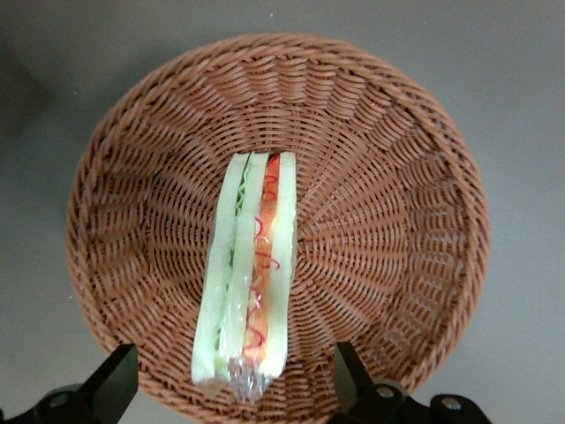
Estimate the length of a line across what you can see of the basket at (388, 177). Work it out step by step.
Real size: about 29.2 cm
Edge pixels: (68, 228), (489, 228)
Size in the image = 489 - 68 = 421 px
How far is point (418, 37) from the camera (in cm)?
26.0
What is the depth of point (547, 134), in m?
0.27
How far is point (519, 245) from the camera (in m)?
0.29
